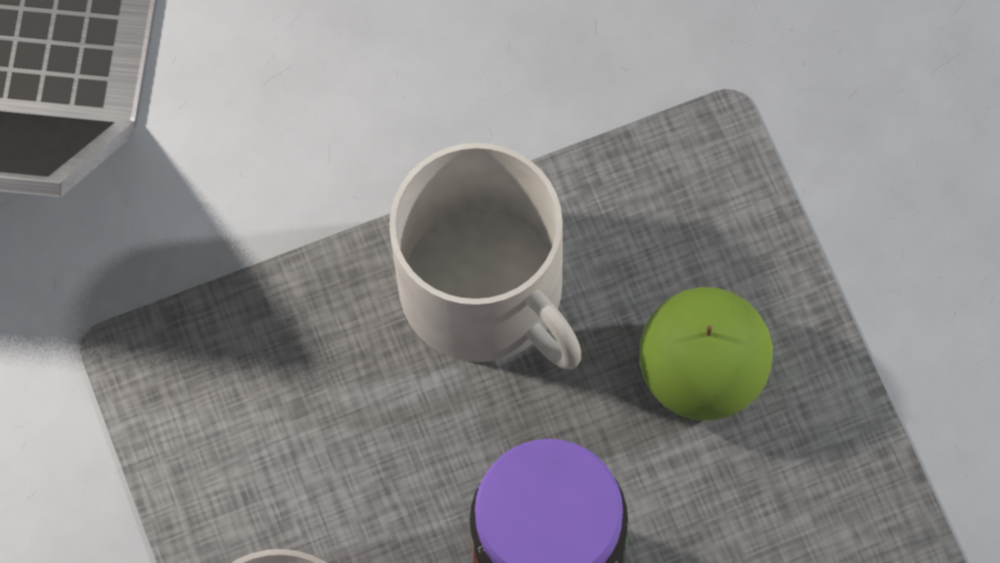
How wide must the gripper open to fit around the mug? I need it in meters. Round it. Roughly 0.1 meters.
